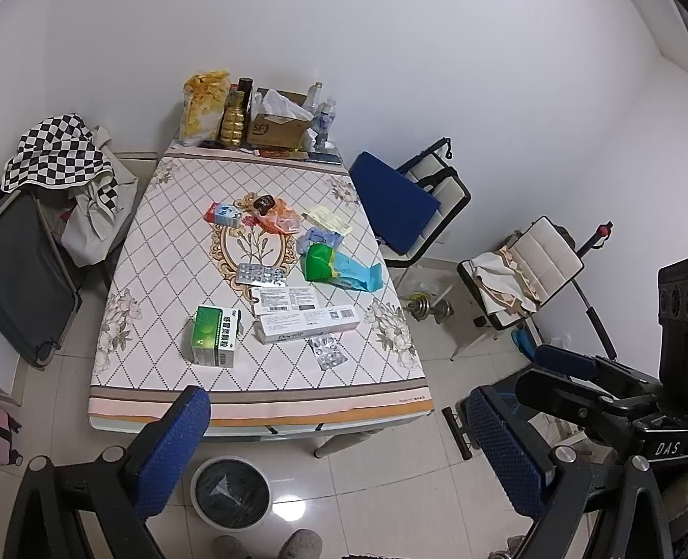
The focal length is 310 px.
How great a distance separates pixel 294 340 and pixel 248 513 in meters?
0.670

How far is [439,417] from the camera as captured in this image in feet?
4.601

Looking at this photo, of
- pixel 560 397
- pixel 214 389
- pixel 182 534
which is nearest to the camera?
pixel 560 397

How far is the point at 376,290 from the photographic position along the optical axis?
0.766 metres

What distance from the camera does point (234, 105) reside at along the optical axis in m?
0.886

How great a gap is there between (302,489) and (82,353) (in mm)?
1071

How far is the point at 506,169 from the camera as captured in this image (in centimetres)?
153.4

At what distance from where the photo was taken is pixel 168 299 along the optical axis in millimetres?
554

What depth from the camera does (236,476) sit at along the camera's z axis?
0.839m

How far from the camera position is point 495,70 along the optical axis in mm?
1052

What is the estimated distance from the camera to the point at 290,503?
923 millimetres

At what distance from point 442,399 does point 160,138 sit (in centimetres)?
181.4

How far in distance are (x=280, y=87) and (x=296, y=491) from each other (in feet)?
5.029

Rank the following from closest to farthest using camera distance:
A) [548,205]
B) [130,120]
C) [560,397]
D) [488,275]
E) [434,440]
1. [560,397]
2. [130,120]
3. [434,440]
4. [488,275]
5. [548,205]

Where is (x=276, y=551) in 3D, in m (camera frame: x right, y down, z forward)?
(-0.234, 0.960, 0.777)

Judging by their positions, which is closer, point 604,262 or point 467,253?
point 604,262

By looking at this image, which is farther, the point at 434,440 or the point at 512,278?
the point at 512,278

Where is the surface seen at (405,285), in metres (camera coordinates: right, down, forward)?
(0.347, 0.032, 1.745)

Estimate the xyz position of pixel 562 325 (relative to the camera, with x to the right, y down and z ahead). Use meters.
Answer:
(1.579, 0.304, 1.844)

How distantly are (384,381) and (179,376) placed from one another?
39.6 cm

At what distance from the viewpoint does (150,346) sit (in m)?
0.480

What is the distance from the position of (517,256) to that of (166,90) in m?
1.939

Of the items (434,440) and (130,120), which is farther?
(434,440)
